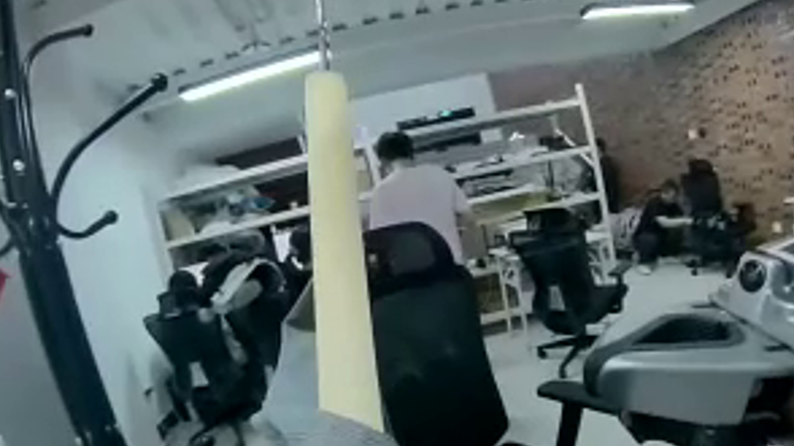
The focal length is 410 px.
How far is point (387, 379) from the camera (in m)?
0.985
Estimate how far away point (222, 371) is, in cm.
243.0
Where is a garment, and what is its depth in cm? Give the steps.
Location: (417, 193)
Opposite edges: (377, 186), (458, 217)
Apparent size = √((458 − 377)² + (217 − 186)²) = 87 px
Real size ≈ 42.1 cm
Distance = focal length × real size ÷ apparent size = 410 × 42.1 ÷ 87 = 198.4 cm
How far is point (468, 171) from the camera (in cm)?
320.4
